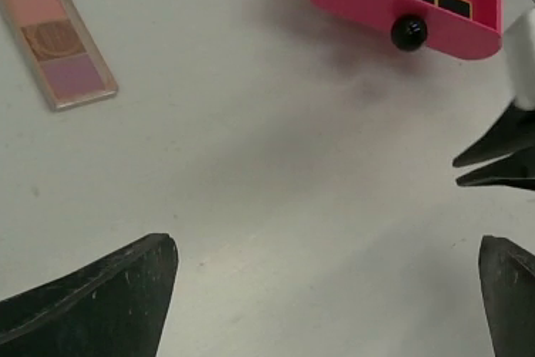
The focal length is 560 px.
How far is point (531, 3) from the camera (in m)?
0.698
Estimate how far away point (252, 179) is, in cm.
42.6
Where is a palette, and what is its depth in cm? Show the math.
Pixel: (57, 44)
Edges: (24, 56), (83, 24)
Span in pixels = √((83 - 24)² + (56 - 24)²) = 67 px
Physical span ≈ 4.8 cm
Depth = focal length × physical span / span in pixels = 560 × 4.8 / 67 = 40.1 cm
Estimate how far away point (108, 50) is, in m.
0.419
